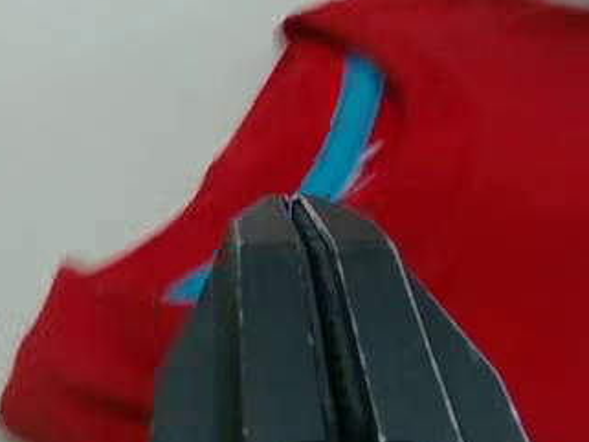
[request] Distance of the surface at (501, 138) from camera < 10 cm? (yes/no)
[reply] no
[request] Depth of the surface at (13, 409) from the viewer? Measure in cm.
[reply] It's about 14.6 cm away.
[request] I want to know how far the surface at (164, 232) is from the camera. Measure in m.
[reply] The depth is 0.195 m.
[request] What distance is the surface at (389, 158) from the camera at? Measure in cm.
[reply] That's 19.7 cm.
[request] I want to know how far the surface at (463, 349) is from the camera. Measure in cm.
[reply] It's roughly 6.8 cm from the lens.
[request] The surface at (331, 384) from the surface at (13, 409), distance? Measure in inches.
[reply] About 4.1 in.
